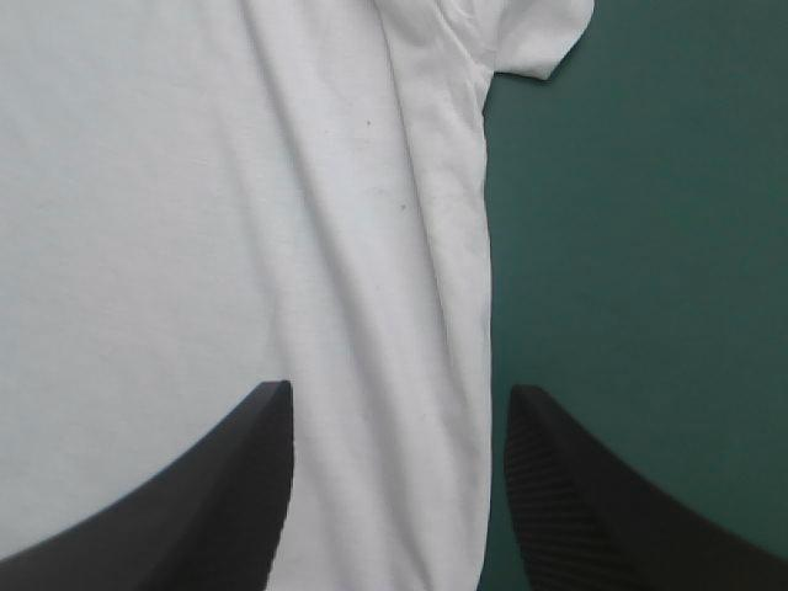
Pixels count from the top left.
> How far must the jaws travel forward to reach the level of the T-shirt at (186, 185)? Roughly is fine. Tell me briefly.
25 centimeters ahead.
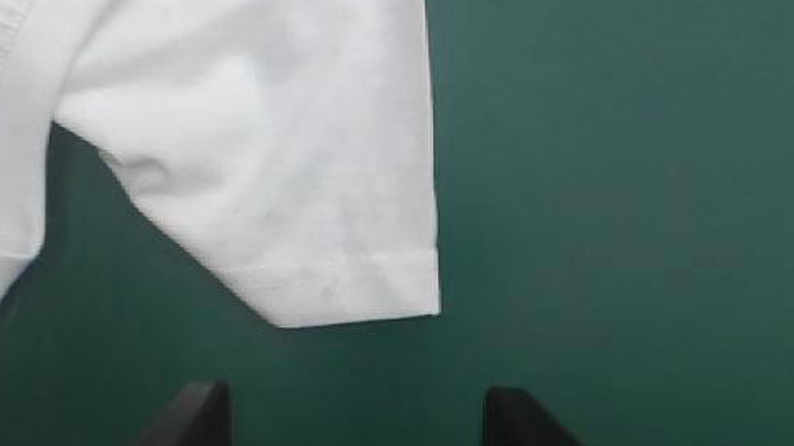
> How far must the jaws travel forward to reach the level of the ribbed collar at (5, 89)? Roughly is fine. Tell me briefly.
14 centimeters ahead.
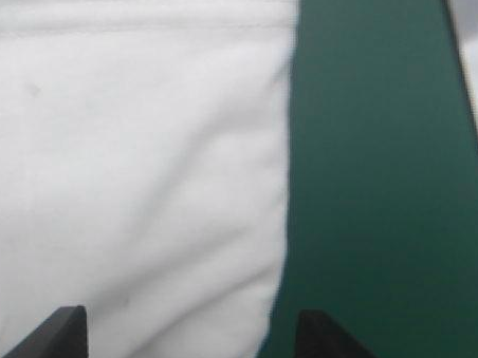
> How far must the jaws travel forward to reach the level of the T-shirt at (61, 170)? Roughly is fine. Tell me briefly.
8 centimeters ahead.
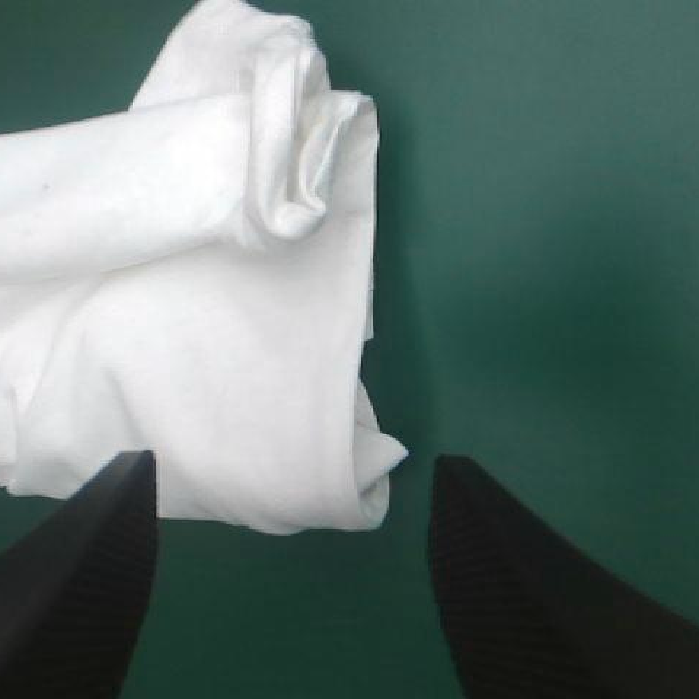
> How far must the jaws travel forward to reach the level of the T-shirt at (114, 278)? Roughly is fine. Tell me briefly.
12 centimeters ahead.
